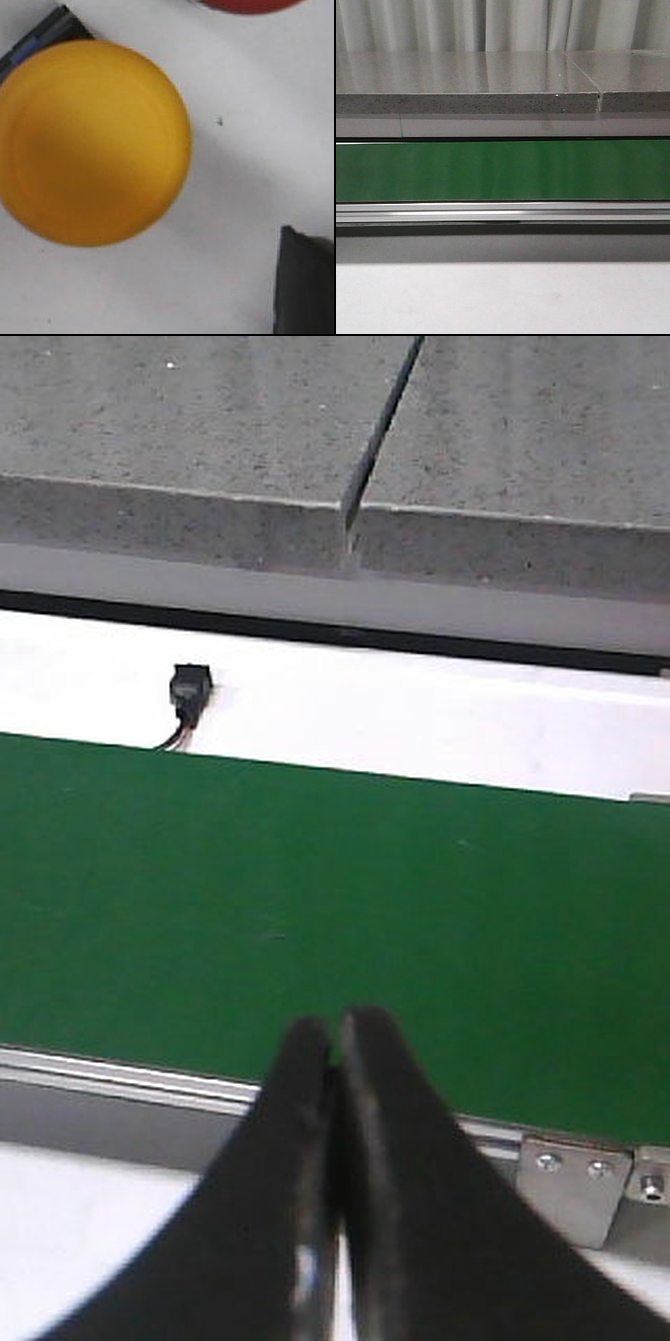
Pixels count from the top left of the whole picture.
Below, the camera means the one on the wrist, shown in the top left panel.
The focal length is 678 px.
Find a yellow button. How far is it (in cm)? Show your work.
Location: (89, 143)
Edges: (8, 210), (154, 64)
Apparent size = √((154 - 8)² + (210 - 64)²) = 206 px
Actual size ≈ 3.8 cm
Depth = focal length × actual size / apparent size = 678 × 3.8 / 206 = 12.5 cm
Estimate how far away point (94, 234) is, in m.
0.13
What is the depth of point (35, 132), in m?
0.12
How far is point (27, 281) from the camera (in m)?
0.21
